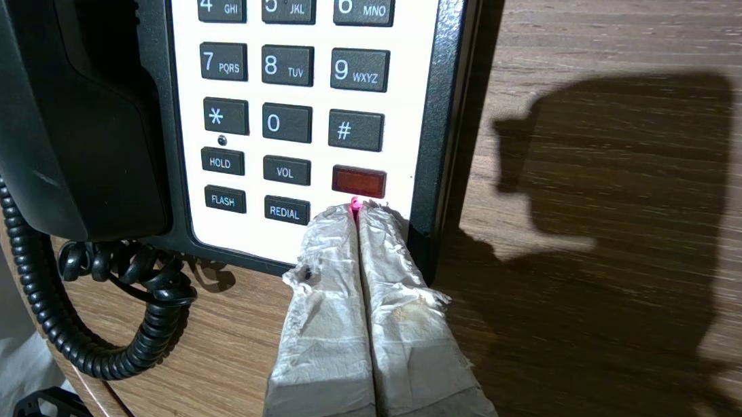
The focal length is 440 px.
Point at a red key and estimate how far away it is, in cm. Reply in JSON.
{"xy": [359, 182], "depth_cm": 12.4}
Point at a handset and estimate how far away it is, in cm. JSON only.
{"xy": [63, 115], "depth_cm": 12.0}
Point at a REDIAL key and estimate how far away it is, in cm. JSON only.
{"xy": [286, 212], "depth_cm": 13.7}
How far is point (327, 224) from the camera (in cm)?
12.1
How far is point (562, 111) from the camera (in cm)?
13.2
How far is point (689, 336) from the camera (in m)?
0.134
